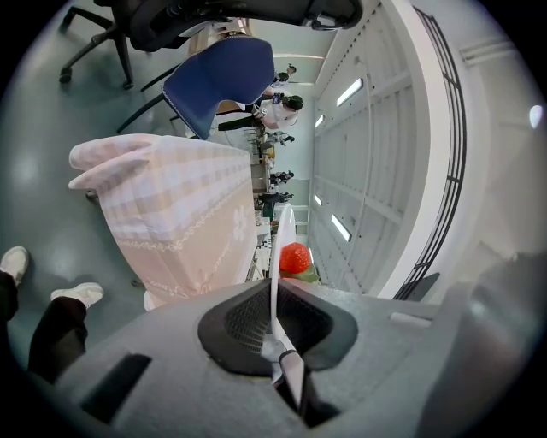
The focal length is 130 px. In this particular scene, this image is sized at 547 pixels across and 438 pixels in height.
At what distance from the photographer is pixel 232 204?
50.2cm

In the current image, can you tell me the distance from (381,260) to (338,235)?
204.5 centimetres

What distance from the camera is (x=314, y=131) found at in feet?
15.221

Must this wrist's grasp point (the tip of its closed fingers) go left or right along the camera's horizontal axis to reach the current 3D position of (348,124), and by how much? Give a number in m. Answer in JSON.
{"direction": "right", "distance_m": 1.942}

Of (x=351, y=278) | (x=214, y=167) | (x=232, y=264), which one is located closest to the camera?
(x=214, y=167)

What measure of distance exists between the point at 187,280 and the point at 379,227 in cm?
273.7

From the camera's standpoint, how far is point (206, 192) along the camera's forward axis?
31.9 cm

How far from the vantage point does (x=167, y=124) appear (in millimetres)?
843

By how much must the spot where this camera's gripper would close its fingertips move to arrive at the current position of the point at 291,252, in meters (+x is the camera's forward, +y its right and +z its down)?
(0.013, 0.009, -0.018)

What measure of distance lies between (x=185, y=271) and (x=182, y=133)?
1502 millimetres

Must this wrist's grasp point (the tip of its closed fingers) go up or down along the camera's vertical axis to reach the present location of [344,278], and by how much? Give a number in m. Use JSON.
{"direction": "down", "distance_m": 1.580}

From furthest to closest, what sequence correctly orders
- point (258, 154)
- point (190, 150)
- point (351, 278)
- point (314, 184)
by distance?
1. point (314, 184)
2. point (258, 154)
3. point (351, 278)
4. point (190, 150)

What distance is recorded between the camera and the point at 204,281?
0.296 m

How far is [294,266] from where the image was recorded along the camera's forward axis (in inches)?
4.86

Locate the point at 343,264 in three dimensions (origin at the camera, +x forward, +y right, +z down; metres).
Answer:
(3.408, 2.037, 1.418)

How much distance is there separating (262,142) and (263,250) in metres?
3.480

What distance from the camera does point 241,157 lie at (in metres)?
0.580

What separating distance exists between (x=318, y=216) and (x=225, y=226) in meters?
5.474

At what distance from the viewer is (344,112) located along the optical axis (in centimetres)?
254.4

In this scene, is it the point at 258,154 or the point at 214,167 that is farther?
the point at 258,154

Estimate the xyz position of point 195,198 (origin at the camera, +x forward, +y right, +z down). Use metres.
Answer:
(0.271, -0.183, -0.043)

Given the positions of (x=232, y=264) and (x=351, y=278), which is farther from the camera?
(x=351, y=278)

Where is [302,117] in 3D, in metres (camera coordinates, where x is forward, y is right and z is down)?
(4.357, 1.160, -3.971)

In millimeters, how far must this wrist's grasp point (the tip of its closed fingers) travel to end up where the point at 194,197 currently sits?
267

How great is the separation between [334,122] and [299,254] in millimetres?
4615

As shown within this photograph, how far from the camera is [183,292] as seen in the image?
276mm

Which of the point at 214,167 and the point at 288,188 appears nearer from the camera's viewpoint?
the point at 214,167
